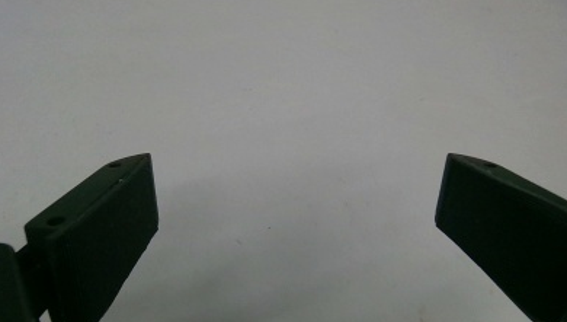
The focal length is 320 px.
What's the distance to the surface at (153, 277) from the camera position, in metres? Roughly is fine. About 0.13 m.
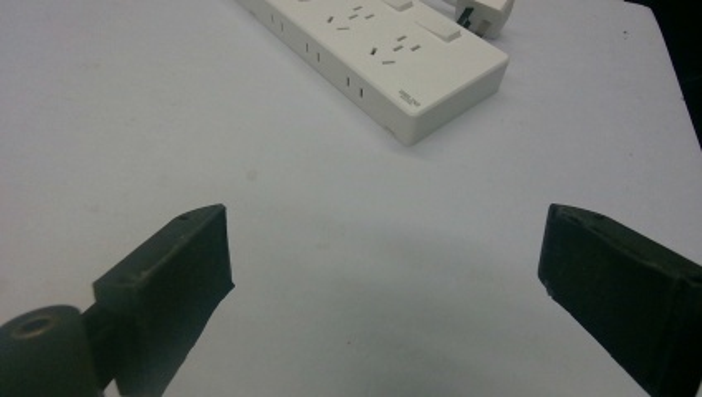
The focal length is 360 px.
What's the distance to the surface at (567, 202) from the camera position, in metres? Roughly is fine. About 0.19 m.
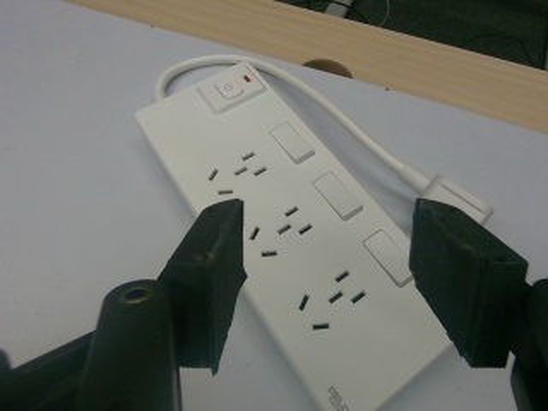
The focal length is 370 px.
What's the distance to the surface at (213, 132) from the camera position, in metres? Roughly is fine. About 0.23 m.
